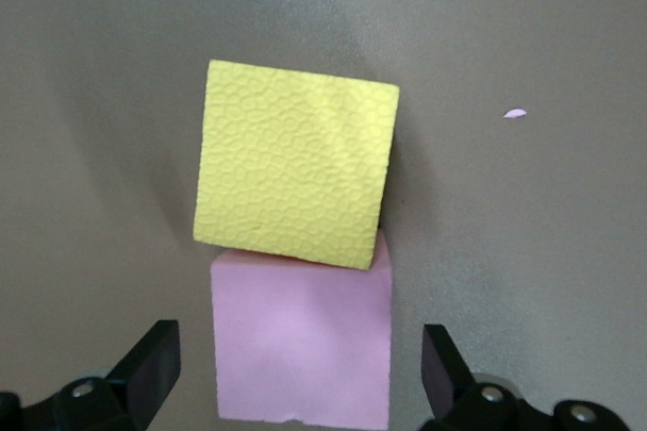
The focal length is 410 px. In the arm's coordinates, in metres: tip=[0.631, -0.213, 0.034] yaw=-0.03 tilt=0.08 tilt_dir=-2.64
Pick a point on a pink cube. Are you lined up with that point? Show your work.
Pink cube: pixel (303, 342)
Where the gripper would land: (302, 344)
Gap right in the image ≈ 0.004 m
Gap up in the image ≈ 0.011 m
Image right, in the arm's axes = (cos(yaw), sin(yaw)) = (cos(-0.03), sin(-0.03)) = (1.000, -0.030)
Image up, in the arm's axes = (-sin(yaw), cos(yaw)) = (0.030, 1.000)
Move = gap right · image right + gap up · image up = 0.004 · (1.000, -0.030) + 0.011 · (0.030, 1.000) = (0.004, 0.011) m
Target = tip + move = (0.631, -0.213) + (0.004, 0.011) = (0.635, -0.202) m
Length of the move = √(0.004² + 0.011²) = 0.012 m
Lined up (within 0.02 m)? 0.012 < 0.02, so yes
